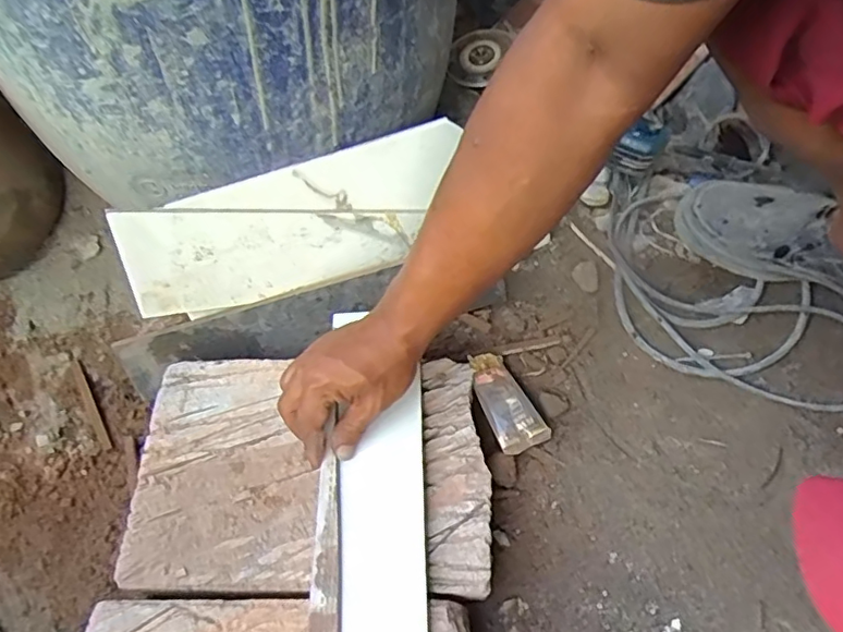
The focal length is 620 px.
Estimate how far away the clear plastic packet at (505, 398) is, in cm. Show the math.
Edge pixels: (483, 353), (529, 449)
Physical size ≈ 10.2 cm
Apparent size = √((529 - 483)² + (449 - 353)²) = 106 px
Depth = focal length × physical size / apparent size = 620 × 10.2 / 106 = 59.7 cm
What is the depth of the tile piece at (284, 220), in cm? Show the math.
Edge pixels: (113, 240), (459, 141)
Physical size ≈ 34.8 cm
Apparent size = √((459 - 113)² + (240 - 141)²) = 360 px
Depth = focal length × physical size / apparent size = 620 × 34.8 / 360 = 59.9 cm
